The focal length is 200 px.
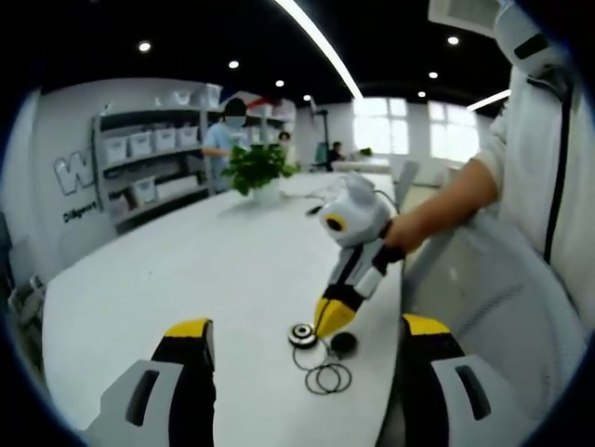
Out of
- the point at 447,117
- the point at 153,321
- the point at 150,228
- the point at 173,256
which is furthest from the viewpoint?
the point at 447,117

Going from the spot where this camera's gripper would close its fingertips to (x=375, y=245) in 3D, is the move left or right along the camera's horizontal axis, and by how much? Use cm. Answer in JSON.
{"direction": "right", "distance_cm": 8.0}

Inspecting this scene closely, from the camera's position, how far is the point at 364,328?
268 mm

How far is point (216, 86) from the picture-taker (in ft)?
7.143

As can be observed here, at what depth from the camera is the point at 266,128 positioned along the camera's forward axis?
10.844ft

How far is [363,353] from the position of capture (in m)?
0.225

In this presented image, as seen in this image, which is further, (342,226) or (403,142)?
(403,142)

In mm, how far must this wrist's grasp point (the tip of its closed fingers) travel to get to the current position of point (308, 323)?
195

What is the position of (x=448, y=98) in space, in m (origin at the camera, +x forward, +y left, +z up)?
(3.215, -3.741, 3.369)

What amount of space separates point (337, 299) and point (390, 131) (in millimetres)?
5297

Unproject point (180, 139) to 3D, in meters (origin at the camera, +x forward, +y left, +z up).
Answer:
(1.792, 1.411, 1.032)

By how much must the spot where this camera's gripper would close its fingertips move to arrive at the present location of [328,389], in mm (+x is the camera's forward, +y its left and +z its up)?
(64, -27, -135)

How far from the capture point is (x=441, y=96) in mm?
3303

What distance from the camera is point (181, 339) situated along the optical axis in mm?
73

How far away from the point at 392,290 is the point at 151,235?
922 millimetres

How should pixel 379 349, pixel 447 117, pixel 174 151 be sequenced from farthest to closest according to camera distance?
pixel 447 117 → pixel 174 151 → pixel 379 349

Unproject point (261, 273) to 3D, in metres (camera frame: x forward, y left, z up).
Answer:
(0.425, 0.092, -0.098)

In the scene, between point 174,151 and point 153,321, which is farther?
point 174,151

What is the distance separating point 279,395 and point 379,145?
5342mm

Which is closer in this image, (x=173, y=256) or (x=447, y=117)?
(x=173, y=256)

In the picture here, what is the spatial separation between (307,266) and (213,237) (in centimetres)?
37.4

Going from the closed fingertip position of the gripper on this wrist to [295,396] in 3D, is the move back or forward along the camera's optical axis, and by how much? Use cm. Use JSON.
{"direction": "forward", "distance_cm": 5.8}

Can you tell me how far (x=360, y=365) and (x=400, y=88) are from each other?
18.818 ft

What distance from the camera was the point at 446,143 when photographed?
375.0 cm

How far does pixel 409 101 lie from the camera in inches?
148.70

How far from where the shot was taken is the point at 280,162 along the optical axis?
85.8 cm

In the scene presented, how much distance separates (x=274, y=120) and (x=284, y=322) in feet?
13.703
